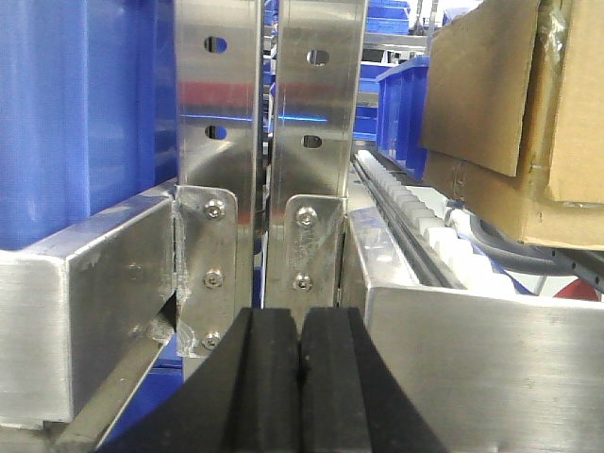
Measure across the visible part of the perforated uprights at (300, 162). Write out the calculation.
True span: about 4.7 cm
Opposite edges: (270, 160), (349, 166)
Apparent span = sqrt((349 - 270)^2 + (166 - 160)^2) = 79 px
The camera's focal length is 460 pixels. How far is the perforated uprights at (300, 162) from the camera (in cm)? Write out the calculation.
Depth = focal length * true span / apparent span = 460 * 4.7 / 79 = 27.4 cm
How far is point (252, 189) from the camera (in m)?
0.279
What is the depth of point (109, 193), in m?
0.266
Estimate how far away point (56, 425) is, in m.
0.181
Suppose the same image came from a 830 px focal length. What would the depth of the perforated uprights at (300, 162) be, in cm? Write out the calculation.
Depth = focal length * true span / apparent span = 830 * 4.7 / 79 = 49.4 cm
